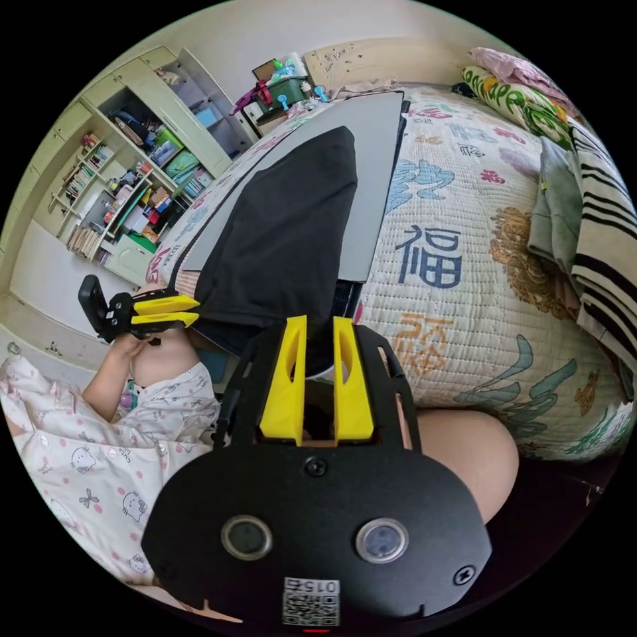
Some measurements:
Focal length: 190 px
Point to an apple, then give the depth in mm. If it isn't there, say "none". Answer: none
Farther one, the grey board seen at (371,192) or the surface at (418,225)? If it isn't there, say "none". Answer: Comparing the surface at (418,225) and the grey board seen at (371,192), the more distant object is the grey board seen at (371,192).
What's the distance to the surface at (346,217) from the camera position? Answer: The z-distance from the camera to the surface at (346,217) is 310 mm.
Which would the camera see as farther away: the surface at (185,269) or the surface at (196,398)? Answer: Between the surface at (185,269) and the surface at (196,398), the more distant from the lens is the surface at (185,269).
